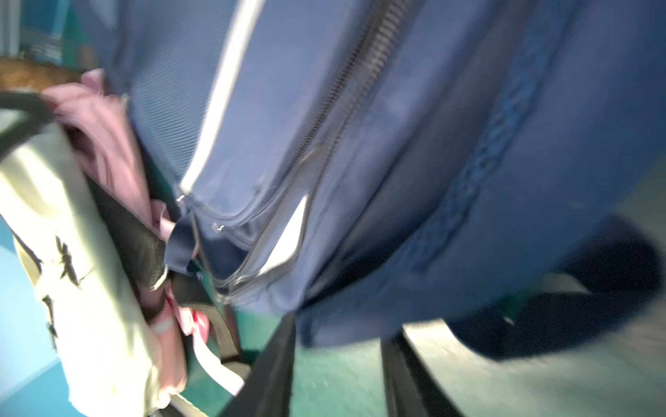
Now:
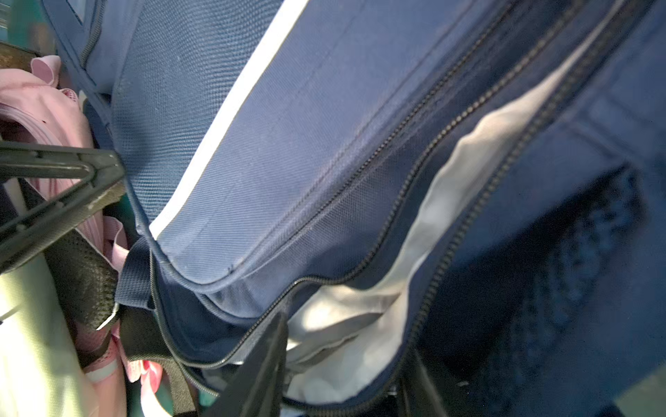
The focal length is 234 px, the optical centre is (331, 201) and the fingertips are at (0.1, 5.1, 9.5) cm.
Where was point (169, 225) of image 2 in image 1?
[199, 174]
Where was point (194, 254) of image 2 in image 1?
[223, 194]
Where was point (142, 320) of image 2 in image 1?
[188, 283]
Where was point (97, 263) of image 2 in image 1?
[149, 235]
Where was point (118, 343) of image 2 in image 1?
[172, 304]
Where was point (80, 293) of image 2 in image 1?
[139, 259]
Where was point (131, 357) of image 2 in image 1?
[182, 304]
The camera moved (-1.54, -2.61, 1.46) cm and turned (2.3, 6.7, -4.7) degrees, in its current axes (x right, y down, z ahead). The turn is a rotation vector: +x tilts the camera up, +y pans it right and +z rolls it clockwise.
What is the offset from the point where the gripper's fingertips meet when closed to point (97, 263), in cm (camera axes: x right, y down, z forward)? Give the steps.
Match in image 1: (149, 235)
Lens distortion: small
Without the rotation = (149, 235) rotated by (-2.3, -6.7, 4.7) degrees = (96, 231)
Disparity in y = 231 - 263 = -32 px
Pixels from centre = 231 - 201 = 30 px
Depth = (focal length * move down - pixels from centre * move ahead) / disparity = (234 * (-2.61) - 30 * 1.46) / (-32) = (-610.74 - 43.8) / (-32) = -654.54 / (-32) = 20.5 cm
Right of the camera: about -20.6 cm
Down from the camera: about 5.1 cm
From the fingertips = (right, down, depth) - fingertips = (-20.6, 5.1, 20.5) - (0.1, 5.1, 9.5) = (-20.7, 0.0, 11.0) cm
Between the fingers? no
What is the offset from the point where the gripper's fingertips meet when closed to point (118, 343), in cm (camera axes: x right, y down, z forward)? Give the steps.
Match in image 1: (172, 304)
Lens distortion: small
Without the rotation = (172, 304) rotated by (-2.3, -6.7, 4.7) degrees = (115, 310)
Disparity in y = 310 - 343 = -33 px
Pixels from centre = 310 - 201 = 109 px
Depth = (focal length * move down - pixels from centre * move ahead) / disparity = (234 * (-2.61) - 109 * 1.46) / (-33) = (-610.74 - 159.14) / (-33) = -769.88 / (-33) = 23.3 cm
Right of the camera: about -21.3 cm
Down from the camera: about 13.2 cm
From the fingertips = (right, down, depth) - fingertips = (-21.3, 13.2, 23.3) - (0.1, 5.1, 9.5) = (-21.4, 8.1, 13.8) cm
Between the fingers? no
